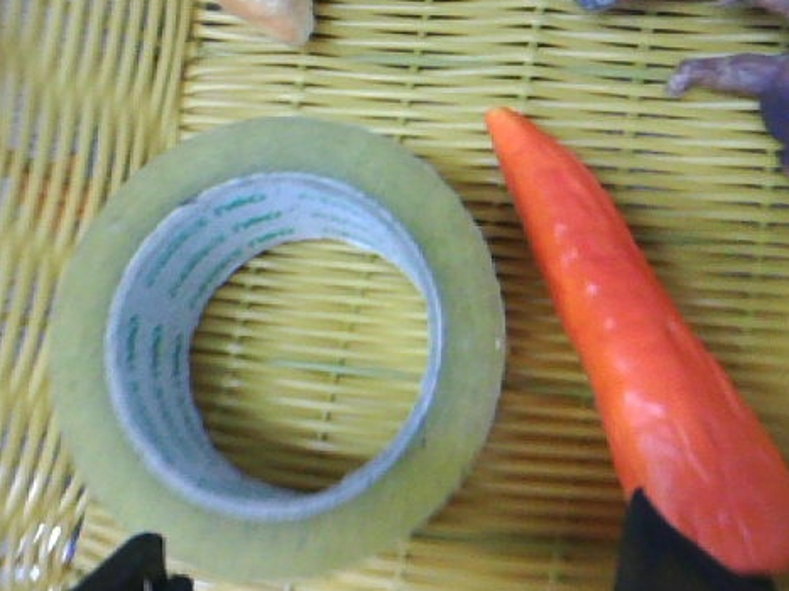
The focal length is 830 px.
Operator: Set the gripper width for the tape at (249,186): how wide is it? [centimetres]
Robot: around 10.9cm
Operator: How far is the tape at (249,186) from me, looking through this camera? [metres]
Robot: around 0.204m
